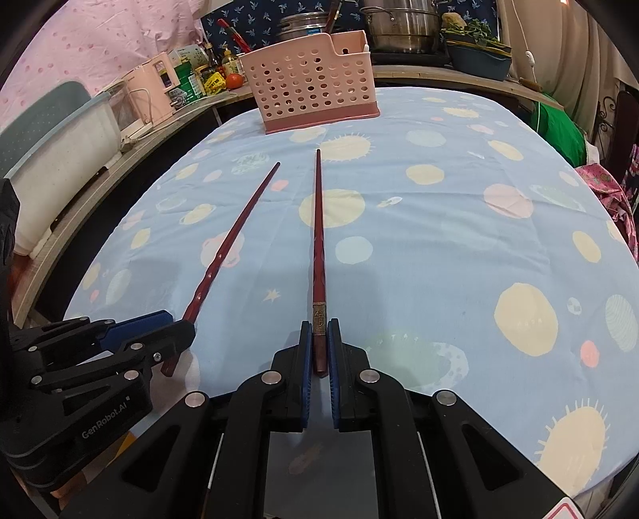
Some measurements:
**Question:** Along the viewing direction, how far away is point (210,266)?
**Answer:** Approximately 7.0 inches

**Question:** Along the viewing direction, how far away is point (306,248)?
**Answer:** Approximately 6.7 inches

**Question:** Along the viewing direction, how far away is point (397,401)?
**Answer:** Approximately 2.5 inches

